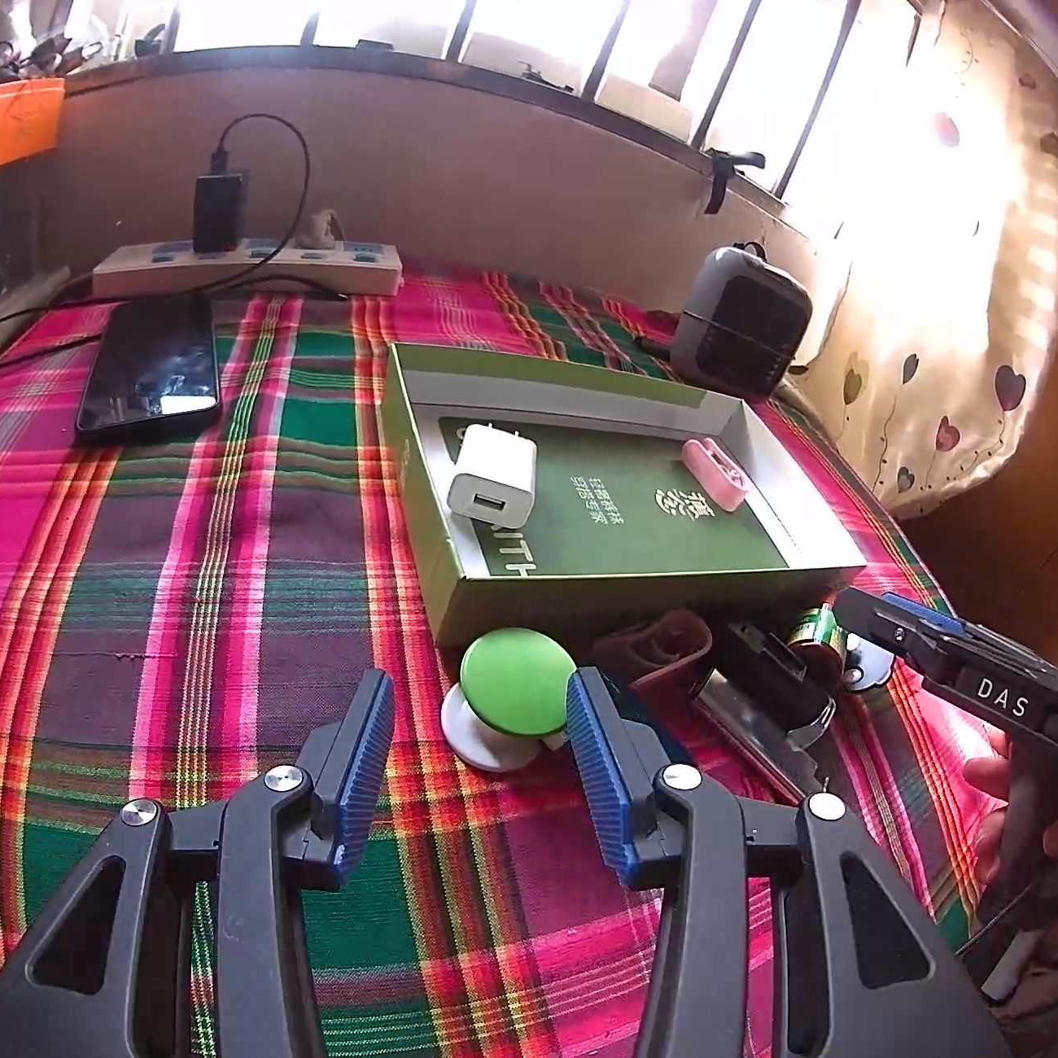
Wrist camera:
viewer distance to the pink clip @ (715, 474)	265 mm.
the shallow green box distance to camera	144 mm.
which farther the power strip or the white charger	The power strip.
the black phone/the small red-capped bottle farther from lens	The black phone.
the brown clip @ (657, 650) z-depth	170 mm.
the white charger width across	33 mm.
